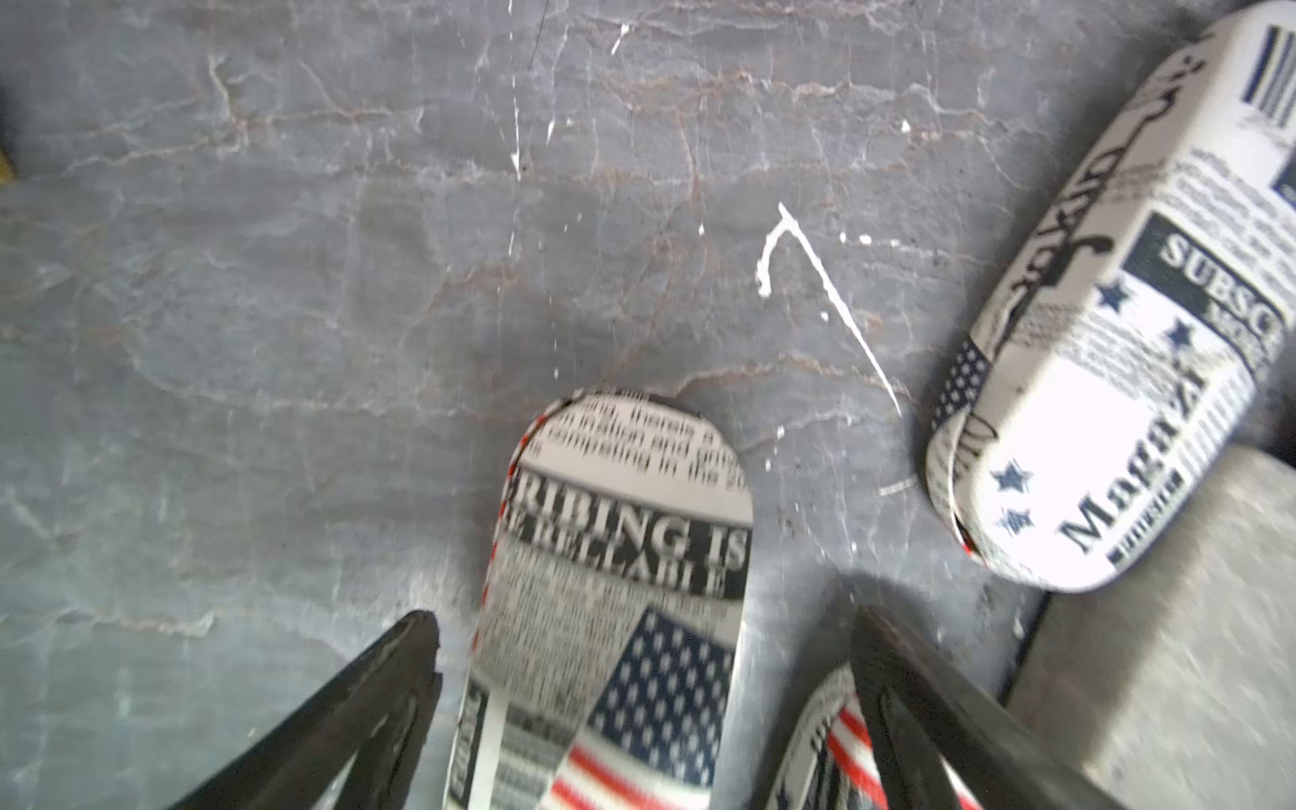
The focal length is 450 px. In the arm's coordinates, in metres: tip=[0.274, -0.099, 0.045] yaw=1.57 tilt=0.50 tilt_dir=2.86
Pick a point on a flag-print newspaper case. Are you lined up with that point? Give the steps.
Flag-print newspaper case: pixel (605, 645)
Spot straight below the gripper: (646, 643)
Gap right in the picture ≈ -0.009 m
Gap up in the picture ≈ 0.003 m
Picture right, in the arm's axes = (cos(yaw), sin(yaw)) = (cos(1.57), sin(1.57)) = (0.001, 1.000)
Picture up, in the arm's axes = (-sin(yaw), cos(yaw)) = (-1.000, 0.001)
Move = gap right · picture right + gap up · picture up = -0.009 · (0.001, 1.000) + 0.003 · (-1.000, 0.001) = (-0.003, -0.009) m
New position = tip + move = (0.274, -0.099) + (-0.003, -0.009) = (0.271, -0.108) m
Distance to move = √((-0.003)² + (-0.009)²) = 0.009 m
Lined up (within 0.02 m)? 0.009 < 0.02, so yes
